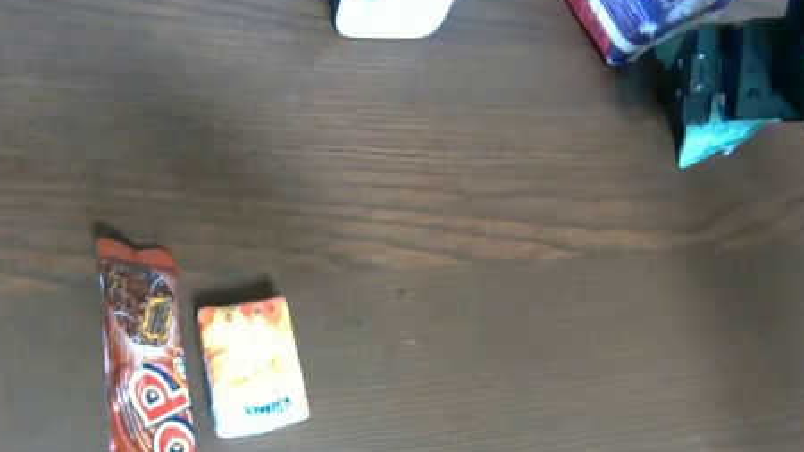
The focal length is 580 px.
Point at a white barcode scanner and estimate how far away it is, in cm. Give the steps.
Pixel: (388, 6)
Edges: (331, 6), (451, 6)
Span in the image = 451 − 331 = 120 px
Real span ≈ 9.0 cm
Distance = focal length × real span / span in the image = 580 × 9.0 / 120 = 43.5 cm
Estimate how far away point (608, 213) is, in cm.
47.1
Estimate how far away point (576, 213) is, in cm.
46.3
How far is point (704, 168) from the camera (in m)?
0.514
